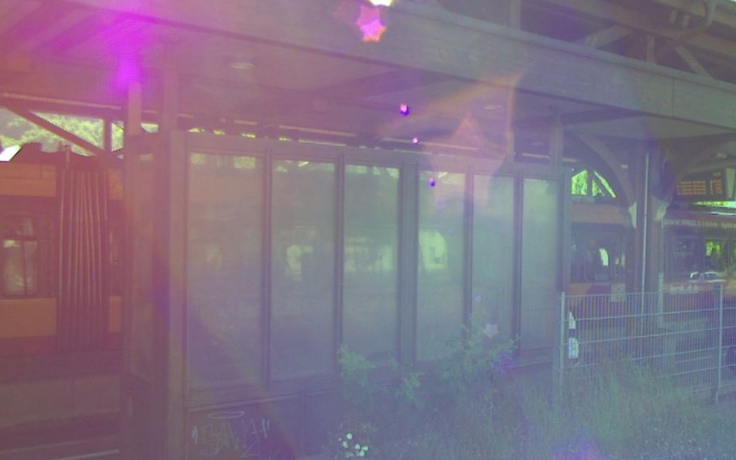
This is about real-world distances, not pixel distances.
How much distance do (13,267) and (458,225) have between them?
936cm

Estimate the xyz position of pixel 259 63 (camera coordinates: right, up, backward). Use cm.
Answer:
(-79, 120, -637)

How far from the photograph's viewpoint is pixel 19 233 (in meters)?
15.6

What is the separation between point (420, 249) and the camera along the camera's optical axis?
6.51 meters

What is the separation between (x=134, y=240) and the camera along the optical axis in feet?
19.8

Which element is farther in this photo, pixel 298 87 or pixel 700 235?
pixel 700 235

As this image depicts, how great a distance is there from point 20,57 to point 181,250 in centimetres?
201

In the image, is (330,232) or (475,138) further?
(475,138)

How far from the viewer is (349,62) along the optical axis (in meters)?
6.30

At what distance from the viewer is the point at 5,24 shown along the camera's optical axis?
5.57 meters

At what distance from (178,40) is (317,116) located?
3530mm

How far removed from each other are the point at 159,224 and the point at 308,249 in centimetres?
101

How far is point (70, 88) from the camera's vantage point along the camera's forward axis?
7778 millimetres

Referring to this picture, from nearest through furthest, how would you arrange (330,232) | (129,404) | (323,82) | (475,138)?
(330,232)
(323,82)
(475,138)
(129,404)

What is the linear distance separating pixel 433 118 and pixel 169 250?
14.5 feet

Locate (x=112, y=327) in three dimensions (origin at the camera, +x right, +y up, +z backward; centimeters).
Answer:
(-418, -156, -1425)

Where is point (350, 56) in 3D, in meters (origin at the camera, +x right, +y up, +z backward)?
(-0.10, 1.14, -5.76)

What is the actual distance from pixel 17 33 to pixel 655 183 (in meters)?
7.64

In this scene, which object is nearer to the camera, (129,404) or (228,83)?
(228,83)

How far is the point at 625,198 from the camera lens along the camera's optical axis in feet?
33.9

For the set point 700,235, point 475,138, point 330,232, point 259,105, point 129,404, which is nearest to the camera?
point 330,232

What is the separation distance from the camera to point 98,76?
7.23 meters

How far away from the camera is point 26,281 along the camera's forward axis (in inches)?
543
